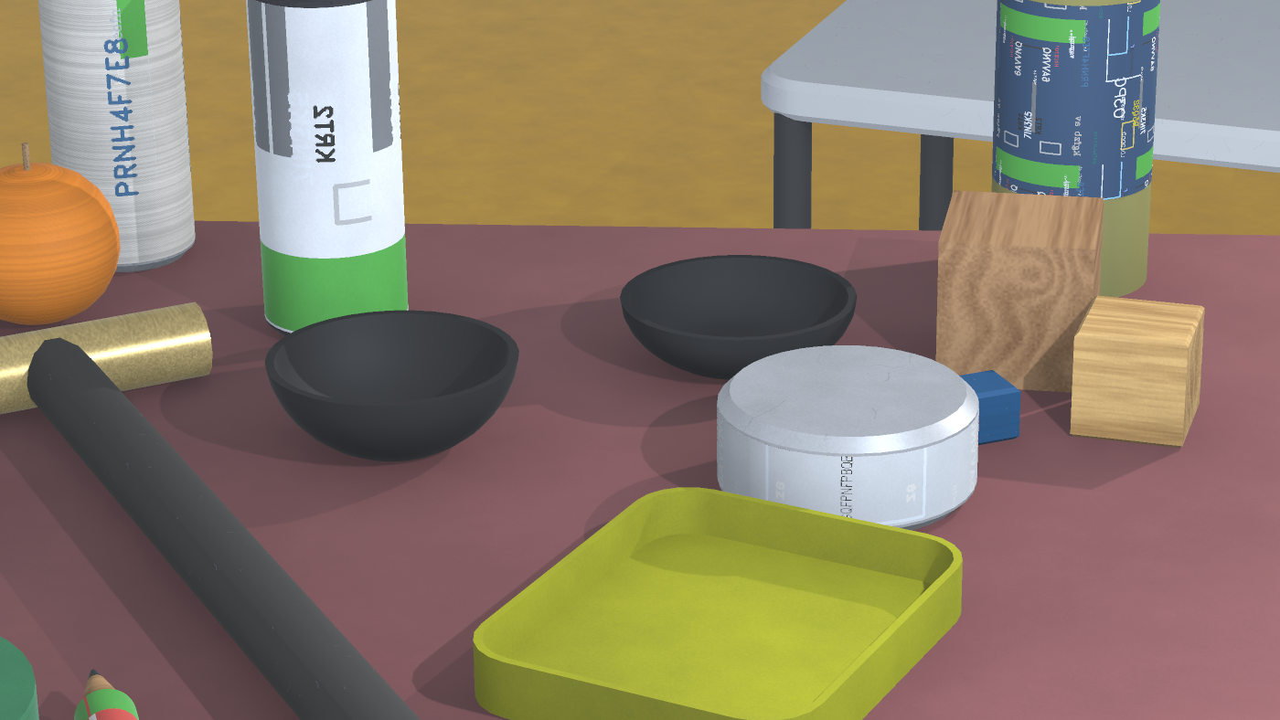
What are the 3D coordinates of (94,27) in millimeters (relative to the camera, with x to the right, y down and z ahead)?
(-205, -125, 1230)

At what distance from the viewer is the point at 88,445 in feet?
3.523

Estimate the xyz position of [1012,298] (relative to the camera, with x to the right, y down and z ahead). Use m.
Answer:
(0.130, -0.021, 1.140)

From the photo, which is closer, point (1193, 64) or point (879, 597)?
point (879, 597)

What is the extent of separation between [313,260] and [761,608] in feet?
0.888

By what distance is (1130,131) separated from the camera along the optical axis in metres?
1.210

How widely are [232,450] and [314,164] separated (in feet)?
0.384

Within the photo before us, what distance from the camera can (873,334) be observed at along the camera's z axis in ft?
3.942

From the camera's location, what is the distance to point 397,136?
118.5 cm

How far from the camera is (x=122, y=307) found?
123.7cm

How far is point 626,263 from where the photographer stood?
1.274 metres

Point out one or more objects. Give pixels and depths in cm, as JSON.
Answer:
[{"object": "cube", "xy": [1017, 284], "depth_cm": 113.7}, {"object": "tray", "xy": [720, 616], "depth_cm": 98.4}]

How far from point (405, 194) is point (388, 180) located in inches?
93.36

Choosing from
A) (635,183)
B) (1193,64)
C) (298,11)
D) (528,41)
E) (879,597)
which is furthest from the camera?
(528,41)

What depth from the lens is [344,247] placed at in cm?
118.0

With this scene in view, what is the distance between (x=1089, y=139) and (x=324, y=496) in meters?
0.324

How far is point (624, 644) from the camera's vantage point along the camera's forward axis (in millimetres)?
968

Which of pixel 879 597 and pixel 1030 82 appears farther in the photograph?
pixel 1030 82
